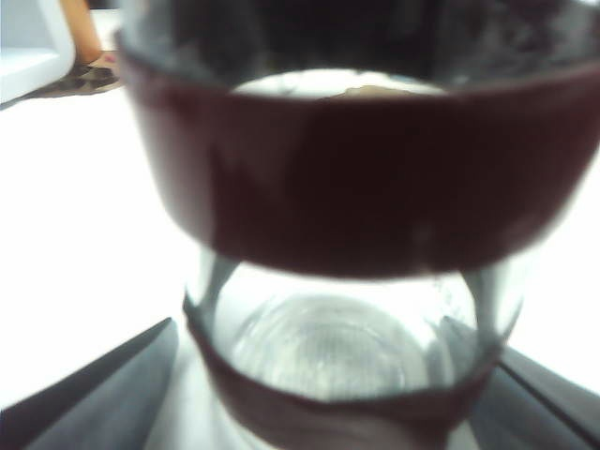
Which one is farther, camera-wise: the spot at <165, 341> or the spot at <115, 188>? Use a full sentence.
Answer:
Checking the spot at <165, 341> against the spot at <115, 188>, the farther from the camera turns out to be the spot at <115, 188>.
Tell me the distance between the camera and the spot at <583, 409>. Use a full sentence.
Answer:
Relative to the camera, the spot at <583, 409> sits at a depth of 64 millimeters.
Not the pixel distance, the real one: how far is the spot at <165, 341> from the spot at <583, 409>? Use a full sentence.
Answer:
Taking depth into account, the spot at <165, 341> and the spot at <583, 409> are 76 millimeters apart.
